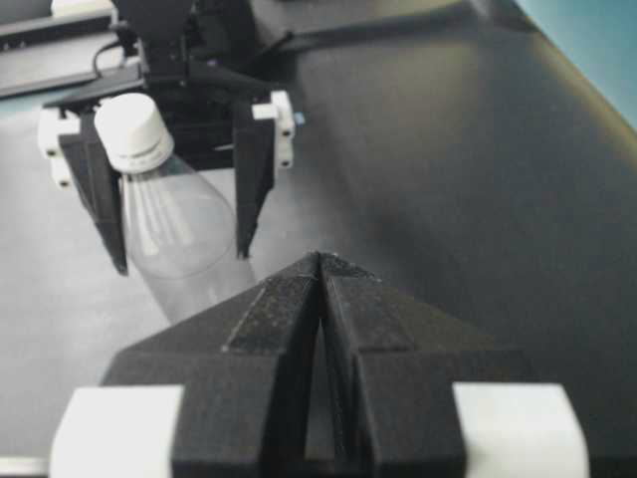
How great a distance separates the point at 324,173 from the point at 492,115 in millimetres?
172

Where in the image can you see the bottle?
(179,234)

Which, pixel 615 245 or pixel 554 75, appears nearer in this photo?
pixel 615 245

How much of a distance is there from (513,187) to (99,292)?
0.345 metres

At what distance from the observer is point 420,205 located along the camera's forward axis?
0.533m

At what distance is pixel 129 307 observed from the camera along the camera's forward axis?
0.494 metres

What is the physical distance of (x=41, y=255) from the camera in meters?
0.553

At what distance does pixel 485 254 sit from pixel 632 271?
10.1cm

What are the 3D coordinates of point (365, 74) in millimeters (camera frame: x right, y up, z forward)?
(55, 189, 700)

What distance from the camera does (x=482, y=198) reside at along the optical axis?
0.528m

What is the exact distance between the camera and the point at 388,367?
75mm

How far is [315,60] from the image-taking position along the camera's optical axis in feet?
2.419

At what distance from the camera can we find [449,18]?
769 millimetres

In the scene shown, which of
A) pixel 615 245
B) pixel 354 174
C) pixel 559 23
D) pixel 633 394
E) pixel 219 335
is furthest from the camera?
pixel 559 23

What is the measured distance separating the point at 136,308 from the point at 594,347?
1.063 feet

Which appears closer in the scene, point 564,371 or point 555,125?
point 564,371

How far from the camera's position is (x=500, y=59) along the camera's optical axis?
2.244ft

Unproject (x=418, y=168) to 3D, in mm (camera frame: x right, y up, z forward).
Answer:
(91, 70, 568)
